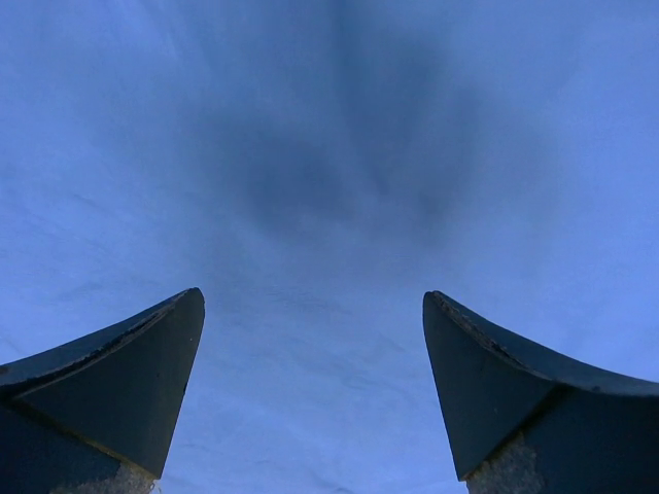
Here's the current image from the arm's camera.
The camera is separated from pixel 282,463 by 0.290 m.
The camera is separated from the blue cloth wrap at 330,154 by 0.166 m.
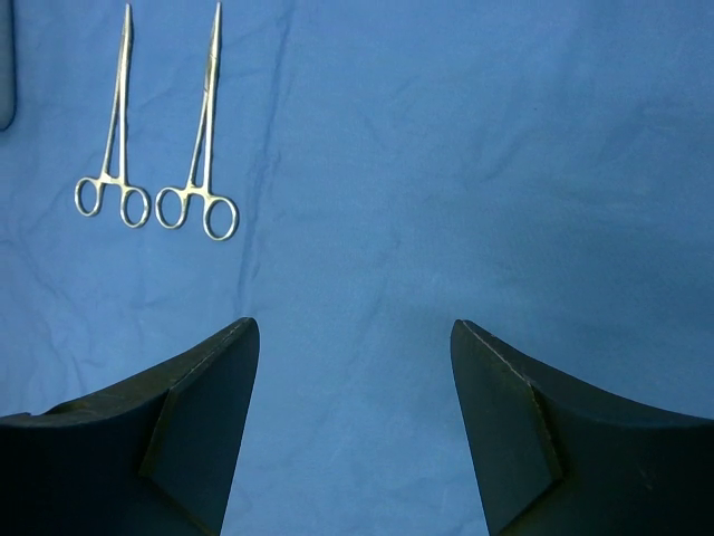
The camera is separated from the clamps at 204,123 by 0.306 m.
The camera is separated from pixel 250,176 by 0.297 m.
